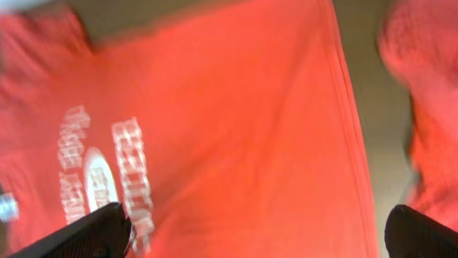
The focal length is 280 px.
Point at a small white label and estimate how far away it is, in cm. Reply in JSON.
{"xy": [5, 206], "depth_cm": 53.1}
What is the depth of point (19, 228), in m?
0.523
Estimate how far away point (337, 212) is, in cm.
41.4
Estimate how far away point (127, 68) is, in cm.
49.2
